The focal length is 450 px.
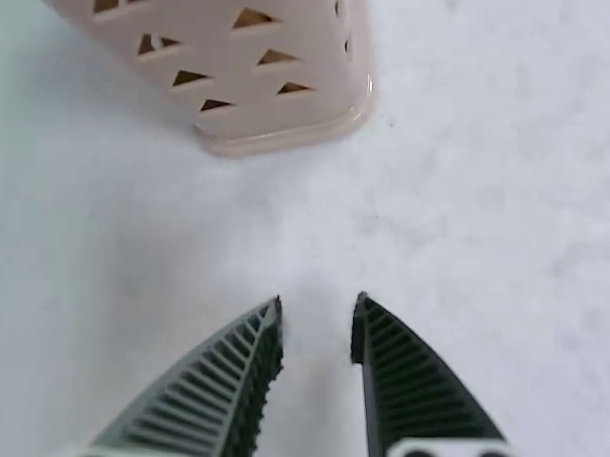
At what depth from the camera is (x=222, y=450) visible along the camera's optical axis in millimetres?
78

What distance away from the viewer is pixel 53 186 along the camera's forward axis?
0.666ft

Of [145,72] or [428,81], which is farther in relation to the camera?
[428,81]

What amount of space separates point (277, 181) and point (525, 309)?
0.094 meters

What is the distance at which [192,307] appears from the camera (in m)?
0.168

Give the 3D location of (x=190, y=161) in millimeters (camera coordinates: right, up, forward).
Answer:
(-46, 27, 184)

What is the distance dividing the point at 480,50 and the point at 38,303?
19.9 cm

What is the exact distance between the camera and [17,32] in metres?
0.236

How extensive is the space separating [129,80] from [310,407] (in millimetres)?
159

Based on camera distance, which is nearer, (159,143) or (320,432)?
(320,432)

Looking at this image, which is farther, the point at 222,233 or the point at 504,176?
the point at 222,233

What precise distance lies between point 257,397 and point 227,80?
9.2 centimetres

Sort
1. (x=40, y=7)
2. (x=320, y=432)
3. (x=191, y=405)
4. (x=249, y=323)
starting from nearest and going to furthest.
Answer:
(x=191, y=405) < (x=249, y=323) < (x=320, y=432) < (x=40, y=7)

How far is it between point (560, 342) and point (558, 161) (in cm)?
5.6

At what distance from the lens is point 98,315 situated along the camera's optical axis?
0.180 meters

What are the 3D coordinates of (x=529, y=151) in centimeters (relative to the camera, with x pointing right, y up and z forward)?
(7.2, 2.5, 14.6)

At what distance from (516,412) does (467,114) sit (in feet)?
0.313

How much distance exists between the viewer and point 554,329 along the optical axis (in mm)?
132

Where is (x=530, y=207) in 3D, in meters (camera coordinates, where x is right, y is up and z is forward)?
(0.071, 0.007, 0.142)

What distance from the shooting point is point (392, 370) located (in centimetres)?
9.5

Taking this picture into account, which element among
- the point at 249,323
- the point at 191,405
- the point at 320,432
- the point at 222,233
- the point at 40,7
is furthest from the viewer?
the point at 40,7

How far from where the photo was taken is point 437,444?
2.93 inches

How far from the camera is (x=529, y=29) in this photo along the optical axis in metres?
0.155
